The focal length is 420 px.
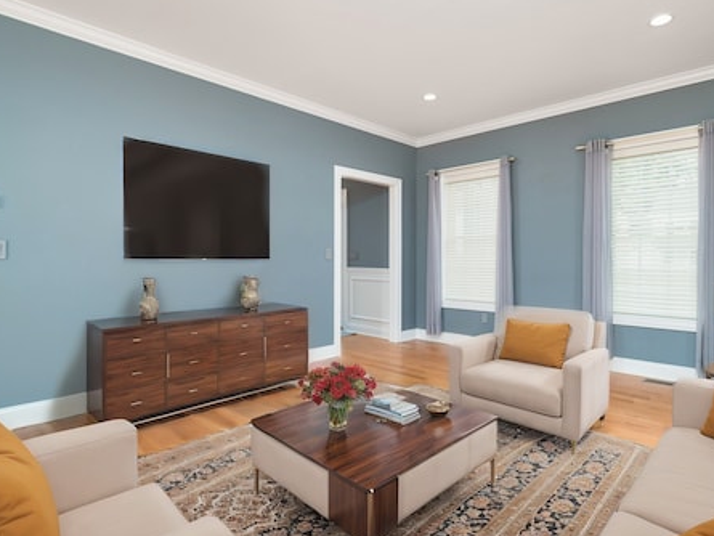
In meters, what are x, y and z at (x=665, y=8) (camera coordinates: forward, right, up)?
(2.49, 2.09, 1.76)

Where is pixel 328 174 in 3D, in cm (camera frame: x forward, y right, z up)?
(499, -30, 112)

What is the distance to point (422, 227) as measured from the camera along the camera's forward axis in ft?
19.7

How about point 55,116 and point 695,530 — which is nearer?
point 695,530

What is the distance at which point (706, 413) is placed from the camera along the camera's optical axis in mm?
1823

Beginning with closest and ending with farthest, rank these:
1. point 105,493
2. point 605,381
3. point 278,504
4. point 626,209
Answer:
point 105,493 < point 278,504 < point 605,381 < point 626,209

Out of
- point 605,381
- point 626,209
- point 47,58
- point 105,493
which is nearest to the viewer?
point 105,493

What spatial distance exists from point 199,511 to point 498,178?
14.5 feet

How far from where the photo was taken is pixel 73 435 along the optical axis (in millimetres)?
1672

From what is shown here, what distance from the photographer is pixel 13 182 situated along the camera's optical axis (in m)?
3.24

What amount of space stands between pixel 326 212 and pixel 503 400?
302 cm

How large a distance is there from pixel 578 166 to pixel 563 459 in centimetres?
315

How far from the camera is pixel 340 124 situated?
509 cm

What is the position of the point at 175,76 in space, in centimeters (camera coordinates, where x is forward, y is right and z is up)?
(386, -155, 169)

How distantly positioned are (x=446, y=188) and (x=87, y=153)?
401 centimetres

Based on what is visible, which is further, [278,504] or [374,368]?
[374,368]

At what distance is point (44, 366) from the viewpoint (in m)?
3.43

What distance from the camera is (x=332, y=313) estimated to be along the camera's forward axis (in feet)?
16.8

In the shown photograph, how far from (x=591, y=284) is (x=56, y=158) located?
4774mm

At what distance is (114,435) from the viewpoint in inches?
66.5

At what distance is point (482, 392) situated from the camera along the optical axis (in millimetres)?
2870

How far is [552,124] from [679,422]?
3.56 metres
